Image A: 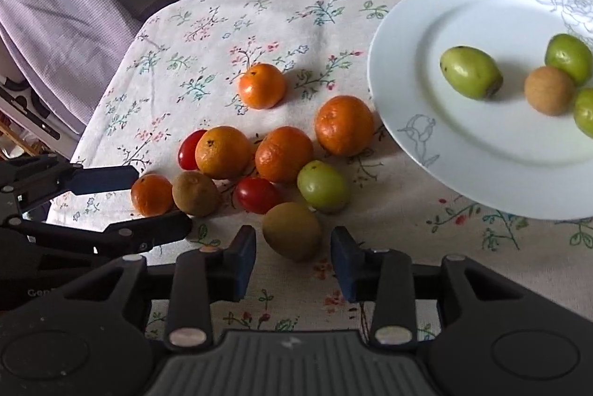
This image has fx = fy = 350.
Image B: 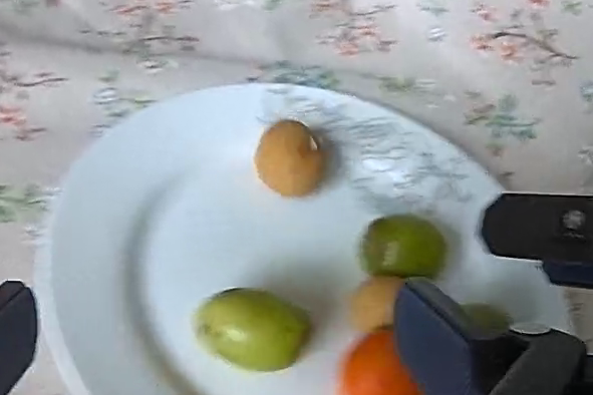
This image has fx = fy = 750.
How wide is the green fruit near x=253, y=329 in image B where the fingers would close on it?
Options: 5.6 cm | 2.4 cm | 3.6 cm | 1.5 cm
3.6 cm
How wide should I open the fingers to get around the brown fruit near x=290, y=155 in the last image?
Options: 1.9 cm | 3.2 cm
3.2 cm
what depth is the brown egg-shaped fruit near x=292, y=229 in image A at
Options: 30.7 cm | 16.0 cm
16.0 cm
